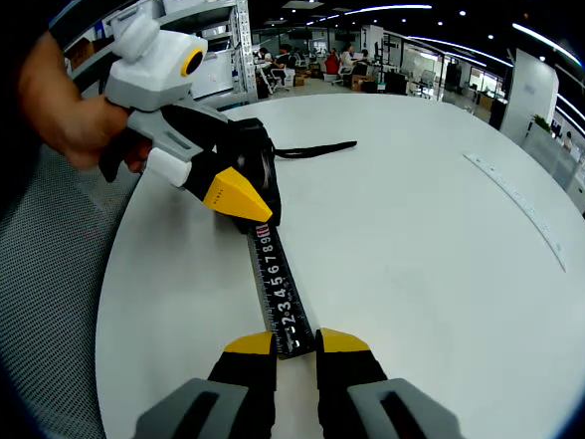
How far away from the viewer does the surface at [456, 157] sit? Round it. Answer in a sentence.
It's roughly 28 cm from the lens.

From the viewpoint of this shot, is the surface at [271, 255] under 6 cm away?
nope

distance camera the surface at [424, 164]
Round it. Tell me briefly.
Looks like 25 cm.

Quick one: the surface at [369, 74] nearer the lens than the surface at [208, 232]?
nope

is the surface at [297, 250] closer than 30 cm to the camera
yep

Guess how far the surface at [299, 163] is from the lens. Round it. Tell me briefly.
Approximately 26 cm.

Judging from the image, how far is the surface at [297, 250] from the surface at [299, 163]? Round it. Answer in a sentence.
That's roughly 14 cm.

